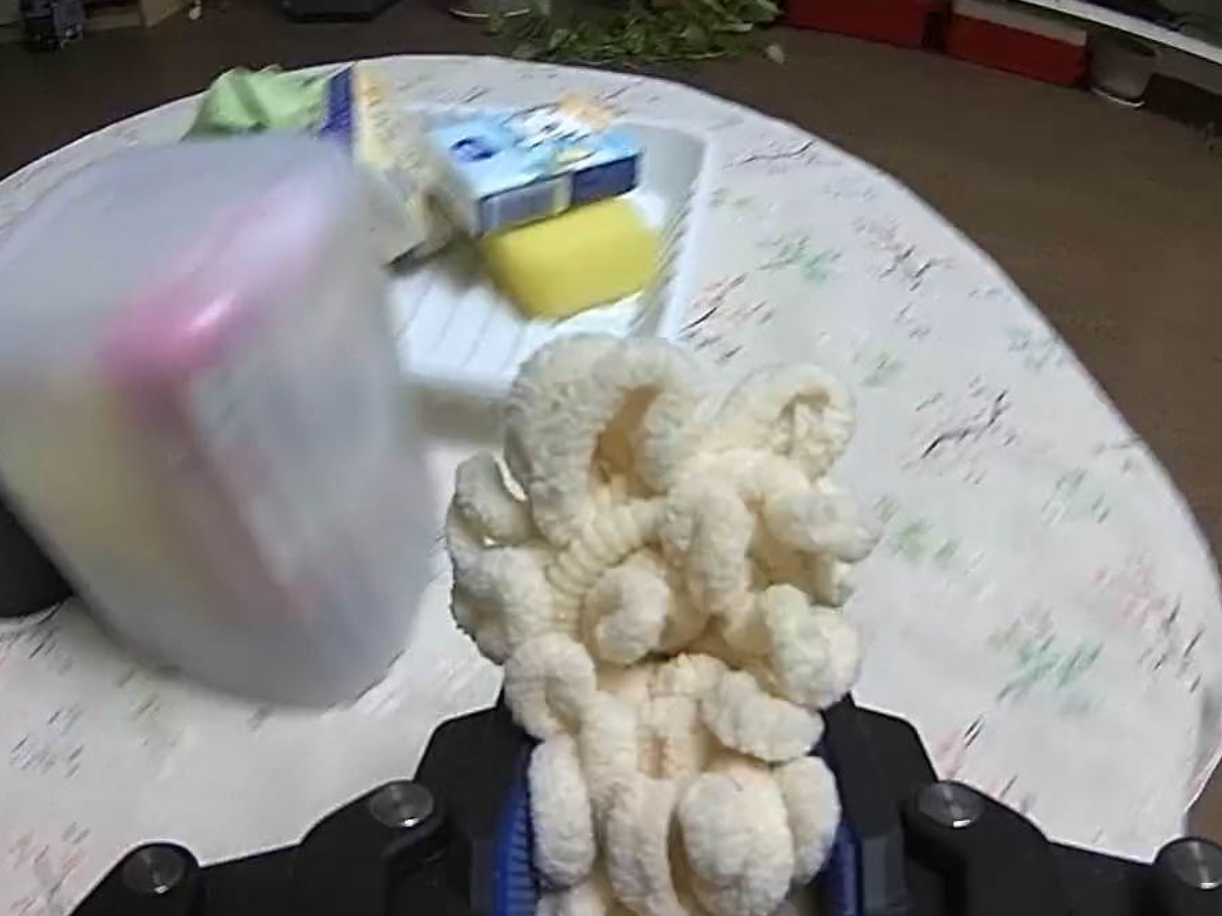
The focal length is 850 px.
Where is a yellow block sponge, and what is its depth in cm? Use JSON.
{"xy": [586, 258], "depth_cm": 32.0}
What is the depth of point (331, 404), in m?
0.176
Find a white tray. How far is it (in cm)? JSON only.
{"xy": [463, 339], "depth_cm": 31.7}
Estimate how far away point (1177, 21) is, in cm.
157.2
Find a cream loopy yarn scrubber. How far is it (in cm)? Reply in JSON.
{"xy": [655, 557], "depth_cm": 9.7}
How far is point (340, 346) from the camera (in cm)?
17.5
